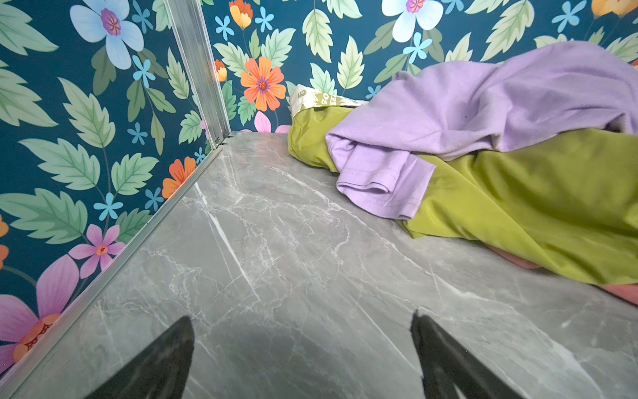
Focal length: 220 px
(1) Can you tell how far point (x=294, y=110) is from the camera?
Solution: Looks like 14.5 inches.
(2) Determine the distance from point (x=206, y=80) to point (x=154, y=283).
Solution: approx 14.3 inches
(3) How far does the camera sit from point (x=154, y=283)?
Solution: Approximately 8.6 inches.
(4) What distance separates point (x=200, y=315) from the camera?
Solution: It's 7.6 inches away.
(5) I'd like to know which is nearer the camera: point (x=368, y=129) or point (x=206, y=80).
Solution: Point (x=368, y=129).
(6) Find the distance between point (x=225, y=270) and the camera.
Solution: I'd say 8.9 inches.
(7) Point (x=130, y=280) is how far from the camera?
Solution: The camera is 8.8 inches from point (x=130, y=280).
